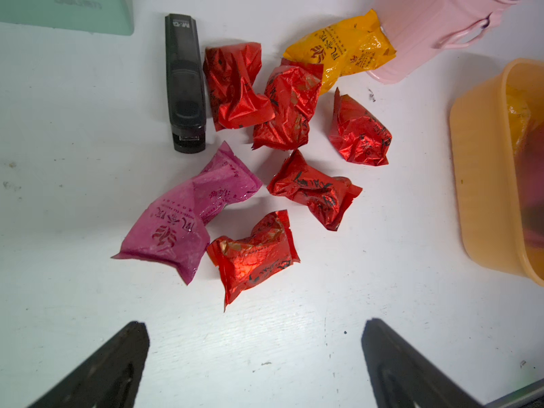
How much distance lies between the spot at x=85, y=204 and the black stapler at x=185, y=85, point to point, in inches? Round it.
Around 5 inches, point to point.
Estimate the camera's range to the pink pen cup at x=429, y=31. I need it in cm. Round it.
23 centimeters, roughly.
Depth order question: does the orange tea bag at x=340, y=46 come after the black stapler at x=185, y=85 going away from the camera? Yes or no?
Yes
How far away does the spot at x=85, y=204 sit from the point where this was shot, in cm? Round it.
Maybe 18 centimeters.
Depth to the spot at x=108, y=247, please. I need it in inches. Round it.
Close to 7 inches.
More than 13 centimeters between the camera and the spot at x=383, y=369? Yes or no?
No
